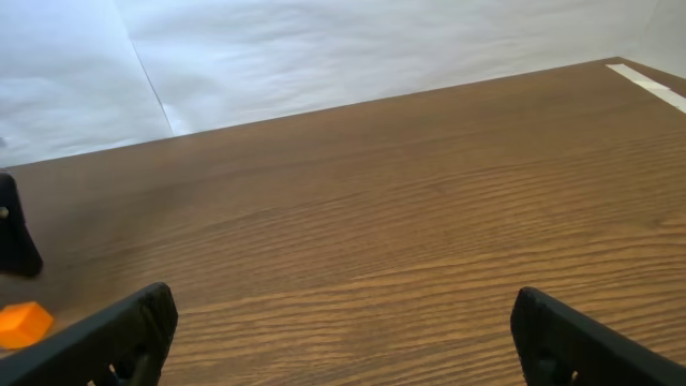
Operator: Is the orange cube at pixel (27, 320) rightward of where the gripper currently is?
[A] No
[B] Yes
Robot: A
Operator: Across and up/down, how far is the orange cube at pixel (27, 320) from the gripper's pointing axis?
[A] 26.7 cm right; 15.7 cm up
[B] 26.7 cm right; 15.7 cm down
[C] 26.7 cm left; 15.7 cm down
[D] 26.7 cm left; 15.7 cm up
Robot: C
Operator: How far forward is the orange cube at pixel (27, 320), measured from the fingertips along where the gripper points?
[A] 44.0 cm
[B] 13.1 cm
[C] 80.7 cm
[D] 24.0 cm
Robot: B
